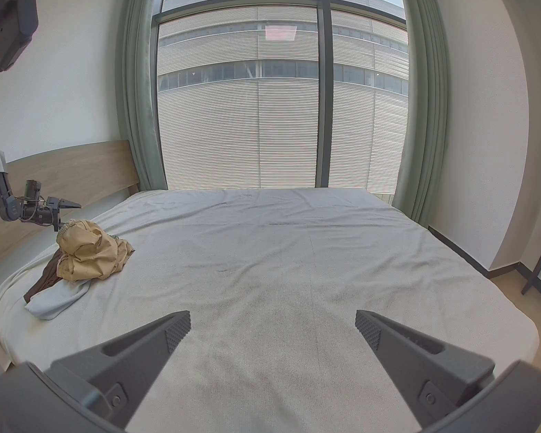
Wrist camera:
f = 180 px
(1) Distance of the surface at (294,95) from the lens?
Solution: 127.8 cm
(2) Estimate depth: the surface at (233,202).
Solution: 106.1 cm
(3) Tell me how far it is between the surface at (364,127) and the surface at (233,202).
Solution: 119.4 cm
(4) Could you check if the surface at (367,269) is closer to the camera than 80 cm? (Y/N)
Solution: Y
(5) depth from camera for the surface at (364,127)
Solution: 126.3 cm
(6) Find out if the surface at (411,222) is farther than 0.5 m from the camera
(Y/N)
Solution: Y
